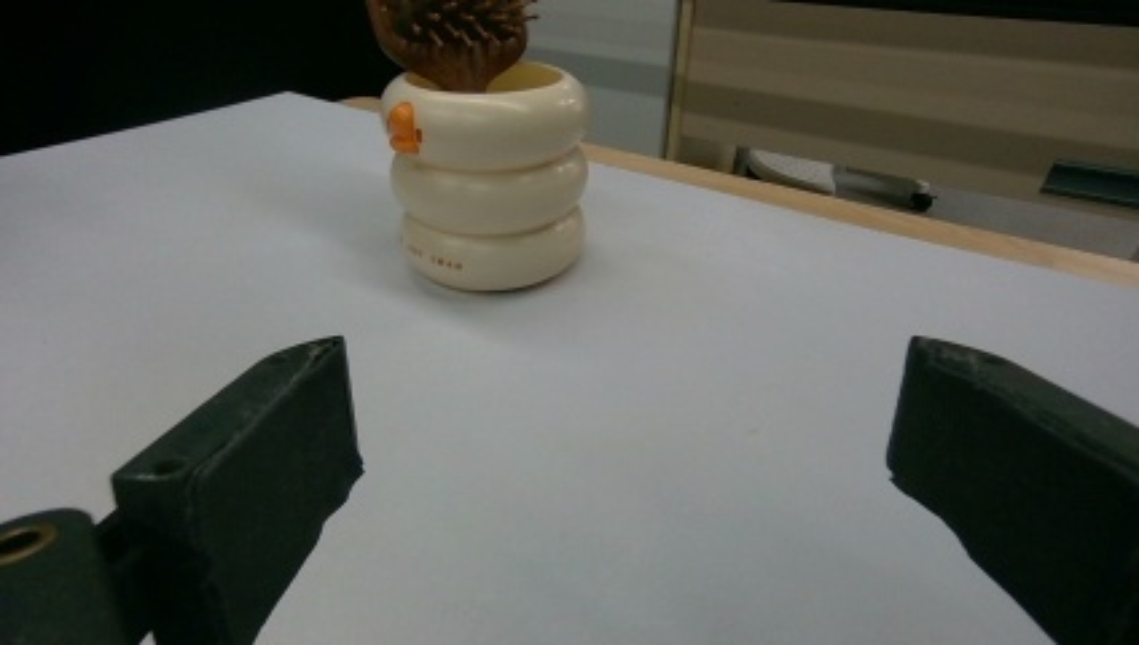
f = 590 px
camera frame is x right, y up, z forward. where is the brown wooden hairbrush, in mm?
-55, 133, 277

